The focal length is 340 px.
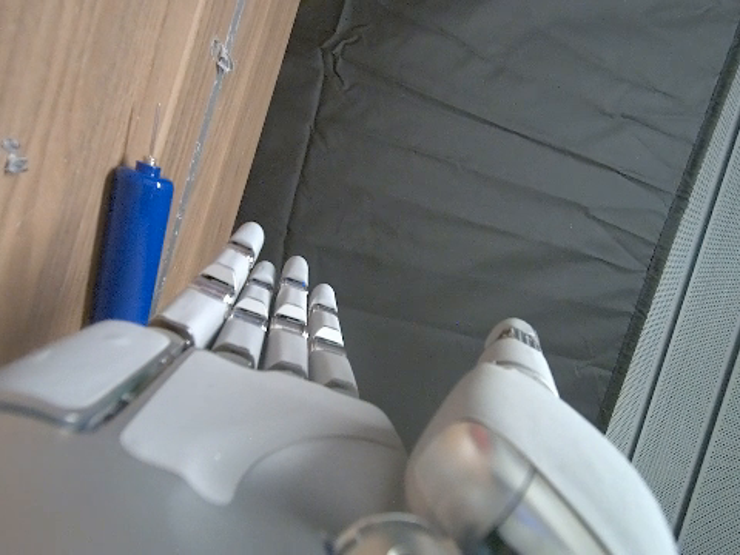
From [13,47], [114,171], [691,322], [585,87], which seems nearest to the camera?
[13,47]

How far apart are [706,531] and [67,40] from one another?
1.717m

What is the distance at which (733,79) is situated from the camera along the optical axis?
0.784 meters

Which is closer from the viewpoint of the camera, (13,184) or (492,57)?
(13,184)

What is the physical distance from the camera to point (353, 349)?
65.2 cm

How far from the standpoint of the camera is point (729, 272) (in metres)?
1.253

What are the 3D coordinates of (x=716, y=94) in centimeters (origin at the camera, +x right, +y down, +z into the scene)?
(68.6, -33.6, 78.2)

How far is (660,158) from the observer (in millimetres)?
768

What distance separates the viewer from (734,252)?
4.124ft

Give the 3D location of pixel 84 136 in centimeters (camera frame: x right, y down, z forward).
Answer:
(-15.1, -6.9, 16.7)

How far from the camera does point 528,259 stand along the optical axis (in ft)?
2.364

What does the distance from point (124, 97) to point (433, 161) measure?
54.8 centimetres

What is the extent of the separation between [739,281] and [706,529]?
28.18 inches

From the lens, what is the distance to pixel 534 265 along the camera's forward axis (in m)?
0.725

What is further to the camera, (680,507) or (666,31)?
(680,507)

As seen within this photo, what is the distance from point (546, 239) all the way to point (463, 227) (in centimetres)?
17.7

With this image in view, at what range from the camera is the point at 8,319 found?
0.481 ft

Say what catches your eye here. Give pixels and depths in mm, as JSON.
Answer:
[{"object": "blue marker pen", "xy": [131, 239], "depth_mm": 204}]
